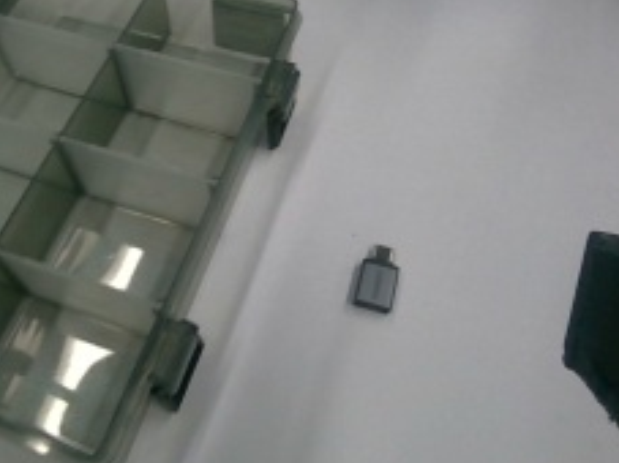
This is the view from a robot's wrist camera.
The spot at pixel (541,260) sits 252 mm from the camera.
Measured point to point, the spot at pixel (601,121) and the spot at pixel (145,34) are 211 mm apart.
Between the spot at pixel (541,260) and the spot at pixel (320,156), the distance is 99 mm.
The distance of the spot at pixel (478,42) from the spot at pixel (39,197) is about 222 mm.
